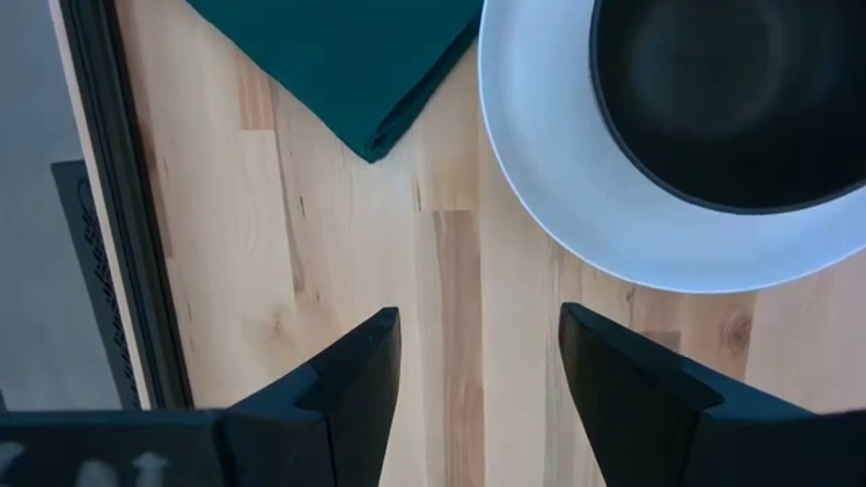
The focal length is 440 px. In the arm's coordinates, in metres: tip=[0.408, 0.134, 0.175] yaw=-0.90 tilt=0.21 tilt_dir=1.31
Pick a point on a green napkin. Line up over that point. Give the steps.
Green napkin: at (361, 54)
Where the gripper would land: (489, 229)
Offset right in the image ~ -0.072 m
Offset up in the image ~ 0.103 m
Image right, in the arm's axes = (cos(yaw), sin(yaw)) = (cos(-0.90), sin(-0.90)) = (0.622, -0.783)
Image up, in the arm's axes = (-sin(yaw), cos(yaw)) = (0.783, 0.622)
Move = offset right * image right + offset up * image up = -0.072 * (0.622, -0.783) + 0.103 * (0.783, 0.622) = (0.036, 0.120) m
Target = tip + move = (0.408, 0.134) + (0.036, 0.120) = (0.444, 0.254) m
Distance to move = sqrt(0.036**2 + 0.120**2) = 0.125 m
Lined up before the move (within 0.02 m)? 0.125 >= 0.02, so no
